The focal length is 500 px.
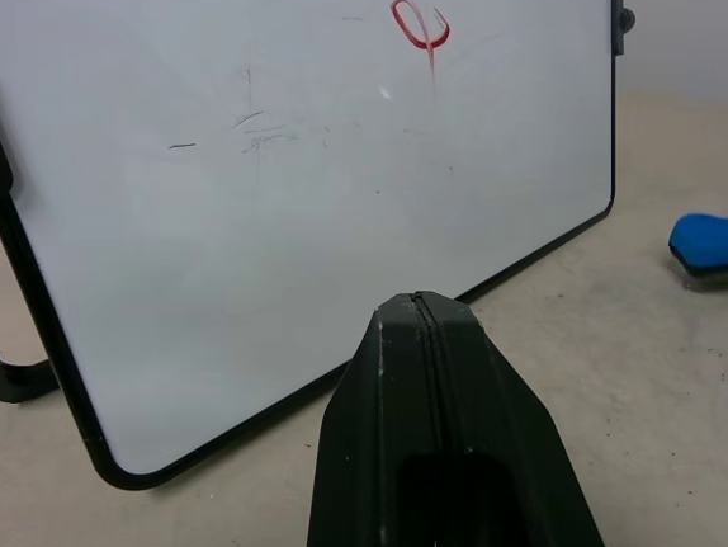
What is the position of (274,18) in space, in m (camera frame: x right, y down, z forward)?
(-0.026, -0.075, 0.145)

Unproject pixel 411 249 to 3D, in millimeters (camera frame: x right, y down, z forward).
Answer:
(18, -9, 195)

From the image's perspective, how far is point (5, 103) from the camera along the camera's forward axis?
0.109 metres

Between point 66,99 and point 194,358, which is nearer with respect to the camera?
point 66,99

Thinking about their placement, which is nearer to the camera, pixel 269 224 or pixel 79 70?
pixel 79 70

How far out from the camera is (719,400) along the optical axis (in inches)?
6.45

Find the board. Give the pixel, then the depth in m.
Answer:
[212,217], 0.142 m

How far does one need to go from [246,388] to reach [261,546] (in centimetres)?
4.7

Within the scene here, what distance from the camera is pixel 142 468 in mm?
144

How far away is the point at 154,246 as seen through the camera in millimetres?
134

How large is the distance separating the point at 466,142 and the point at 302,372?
112 mm

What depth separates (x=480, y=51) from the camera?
199 millimetres

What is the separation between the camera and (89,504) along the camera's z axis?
146 millimetres

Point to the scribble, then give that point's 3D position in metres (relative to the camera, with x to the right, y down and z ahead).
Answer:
(420,27), at (0.020, -0.089, 0.179)

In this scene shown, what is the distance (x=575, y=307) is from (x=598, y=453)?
8.2 centimetres

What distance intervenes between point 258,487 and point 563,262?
184 millimetres

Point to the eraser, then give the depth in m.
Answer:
(717, 241), 0.212 m

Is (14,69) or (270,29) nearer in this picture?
(14,69)

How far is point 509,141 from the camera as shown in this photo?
8.73 inches

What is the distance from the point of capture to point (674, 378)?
0.573 feet
